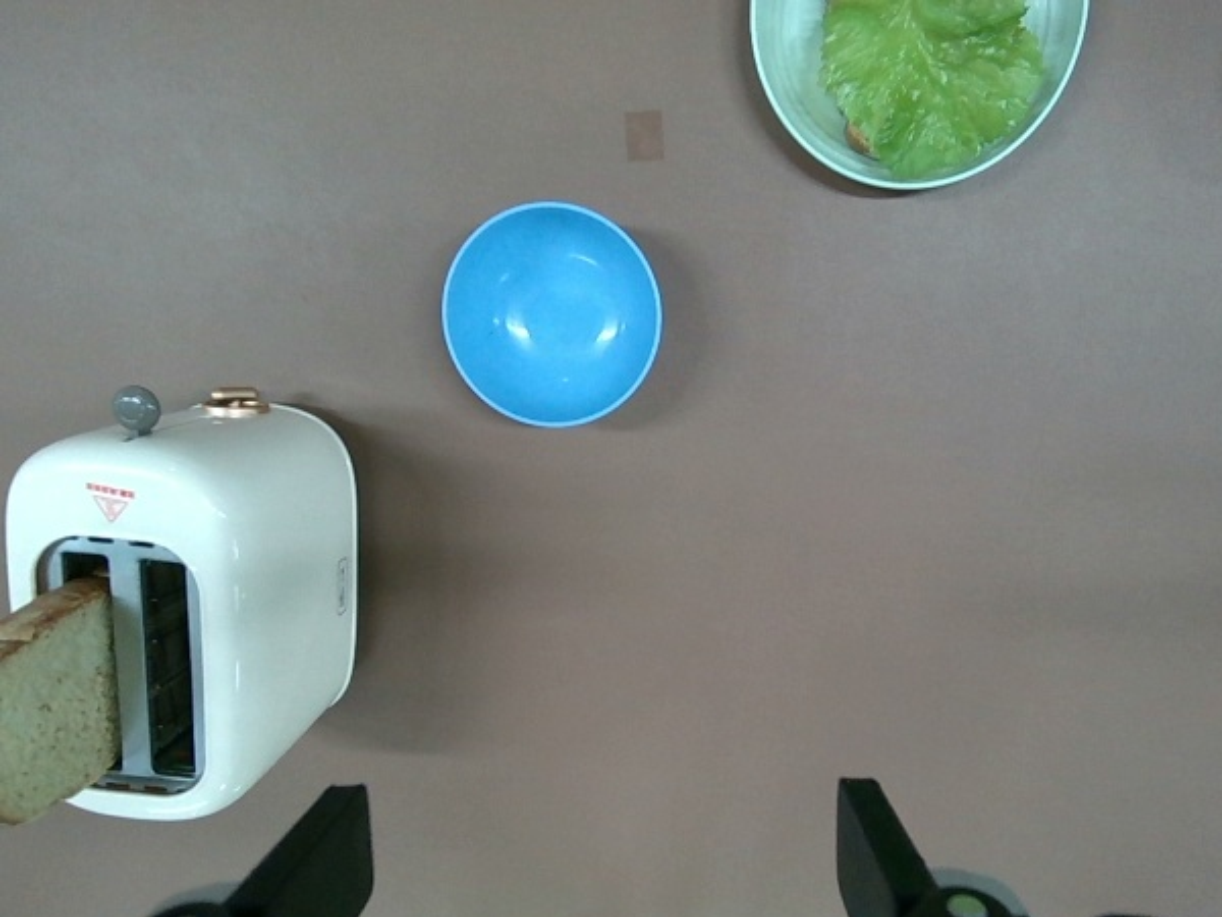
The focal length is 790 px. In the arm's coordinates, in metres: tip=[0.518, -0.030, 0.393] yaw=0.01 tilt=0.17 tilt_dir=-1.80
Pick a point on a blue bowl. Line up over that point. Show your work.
Blue bowl: at (554, 316)
Going straight down, the gripper lands at: (665, 442)
Gap right in the image ≈ -0.071 m
Gap up in the image ≈ 0.088 m
Image right, in the arm's axes = (cos(yaw), sin(yaw)) = (cos(0.01), sin(0.01)) = (1.000, 0.010)
Image up, in the arm's axes = (-sin(yaw), cos(yaw)) = (-0.010, 1.000)
Move = gap right × image right + gap up × image up = -0.071 × (1.000, 0.010) + 0.088 × (-0.010, 1.000) = (-0.072, 0.087) m
New position = tip + move = (0.518, -0.030) + (-0.072, 0.087) = (0.446, 0.057) m
Length of the move = √((-0.072)² + 0.087²) = 0.113 m
Already lined up (within 0.02 m)? 0.113 ≥ 0.02, so no
